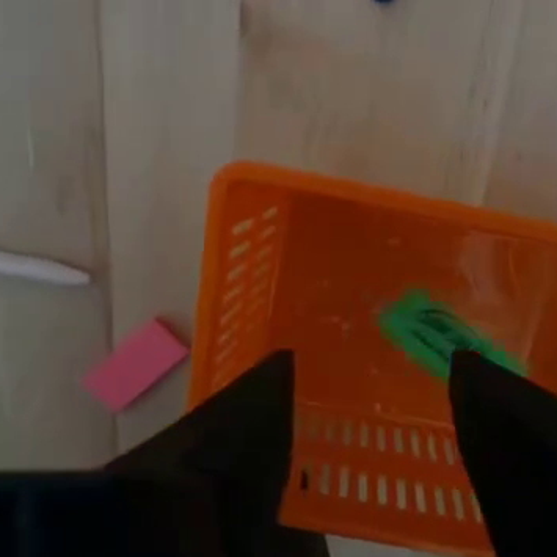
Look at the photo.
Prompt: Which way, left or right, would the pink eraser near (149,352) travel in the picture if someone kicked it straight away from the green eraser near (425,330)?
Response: left

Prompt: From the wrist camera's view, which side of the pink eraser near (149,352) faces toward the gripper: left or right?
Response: right

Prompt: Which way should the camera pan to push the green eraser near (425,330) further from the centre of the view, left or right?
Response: left

